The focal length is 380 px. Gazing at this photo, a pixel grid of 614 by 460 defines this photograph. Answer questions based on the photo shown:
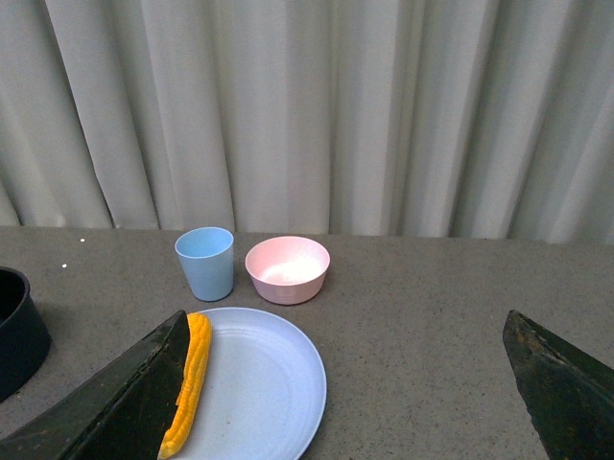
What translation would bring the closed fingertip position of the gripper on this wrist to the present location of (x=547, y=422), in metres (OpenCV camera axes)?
(0.045, 0.019, -0.017)

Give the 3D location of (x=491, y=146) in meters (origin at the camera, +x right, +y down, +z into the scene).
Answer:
(0.298, -0.143, 0.615)

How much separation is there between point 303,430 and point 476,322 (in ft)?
0.89

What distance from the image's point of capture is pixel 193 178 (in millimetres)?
640

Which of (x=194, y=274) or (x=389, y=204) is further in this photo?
(x=389, y=204)

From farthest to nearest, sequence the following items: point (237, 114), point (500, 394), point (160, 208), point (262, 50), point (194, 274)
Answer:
1. point (160, 208)
2. point (237, 114)
3. point (262, 50)
4. point (194, 274)
5. point (500, 394)

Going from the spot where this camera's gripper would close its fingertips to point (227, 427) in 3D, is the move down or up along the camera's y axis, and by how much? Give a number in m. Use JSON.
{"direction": "down", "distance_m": 0.164}

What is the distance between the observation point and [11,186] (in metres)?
0.70

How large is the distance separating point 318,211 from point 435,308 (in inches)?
10.37

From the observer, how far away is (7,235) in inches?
27.57

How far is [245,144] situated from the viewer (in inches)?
24.41

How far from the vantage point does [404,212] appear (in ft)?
2.31

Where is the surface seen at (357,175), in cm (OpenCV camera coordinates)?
(8.4, -9.9, 64.3)

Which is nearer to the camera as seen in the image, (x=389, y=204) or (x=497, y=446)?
(x=497, y=446)

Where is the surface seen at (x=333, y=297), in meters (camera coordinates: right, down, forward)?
(0.036, 0.088, 0.537)

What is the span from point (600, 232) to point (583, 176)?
12.8 centimetres

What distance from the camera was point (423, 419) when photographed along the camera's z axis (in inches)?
14.68

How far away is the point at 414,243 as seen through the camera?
2.159ft

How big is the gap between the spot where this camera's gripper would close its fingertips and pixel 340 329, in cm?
39.5

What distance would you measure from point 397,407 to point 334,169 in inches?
15.66

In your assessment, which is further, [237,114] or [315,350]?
[237,114]

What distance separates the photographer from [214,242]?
547 mm

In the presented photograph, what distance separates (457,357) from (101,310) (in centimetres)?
46.3

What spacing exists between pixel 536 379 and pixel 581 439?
1.3cm

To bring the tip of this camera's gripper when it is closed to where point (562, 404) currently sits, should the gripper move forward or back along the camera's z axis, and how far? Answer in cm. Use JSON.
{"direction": "back", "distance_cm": 2.3}

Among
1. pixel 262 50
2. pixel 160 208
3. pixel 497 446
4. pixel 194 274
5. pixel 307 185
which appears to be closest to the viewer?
pixel 497 446

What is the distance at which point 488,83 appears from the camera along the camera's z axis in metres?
0.58
